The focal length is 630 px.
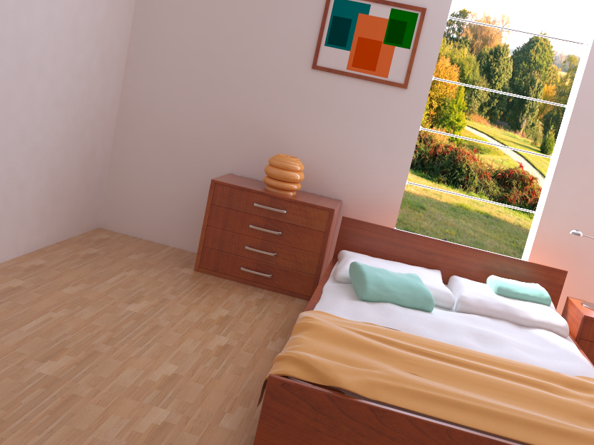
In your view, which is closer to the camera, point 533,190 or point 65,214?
point 65,214

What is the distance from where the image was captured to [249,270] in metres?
4.06

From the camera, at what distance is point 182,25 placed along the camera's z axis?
4.30m

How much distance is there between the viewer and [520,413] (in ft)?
7.45

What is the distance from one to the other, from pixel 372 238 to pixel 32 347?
2165 millimetres

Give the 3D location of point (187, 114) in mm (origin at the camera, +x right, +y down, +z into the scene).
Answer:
(-766, -756, 4401)

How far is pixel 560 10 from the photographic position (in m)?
5.78

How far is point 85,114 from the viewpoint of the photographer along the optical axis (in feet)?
13.3

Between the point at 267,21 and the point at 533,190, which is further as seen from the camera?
the point at 533,190

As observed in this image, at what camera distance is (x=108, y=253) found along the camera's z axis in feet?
13.5

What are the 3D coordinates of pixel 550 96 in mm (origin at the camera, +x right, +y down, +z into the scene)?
(2379, -1183, 5910)

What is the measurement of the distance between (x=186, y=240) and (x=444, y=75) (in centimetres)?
307

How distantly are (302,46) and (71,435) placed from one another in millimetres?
2902

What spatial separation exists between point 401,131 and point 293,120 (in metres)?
0.73

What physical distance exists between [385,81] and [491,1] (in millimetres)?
2427

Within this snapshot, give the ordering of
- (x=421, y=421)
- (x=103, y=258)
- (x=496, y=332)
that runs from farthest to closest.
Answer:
(x=103, y=258) > (x=496, y=332) > (x=421, y=421)

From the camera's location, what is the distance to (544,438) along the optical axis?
217 cm

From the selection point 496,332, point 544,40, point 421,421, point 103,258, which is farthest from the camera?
point 544,40

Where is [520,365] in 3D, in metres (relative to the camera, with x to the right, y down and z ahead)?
(0.96, 0.61, 2.71)

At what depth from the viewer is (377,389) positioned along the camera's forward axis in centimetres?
225

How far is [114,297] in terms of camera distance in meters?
3.40

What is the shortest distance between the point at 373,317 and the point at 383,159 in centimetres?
150
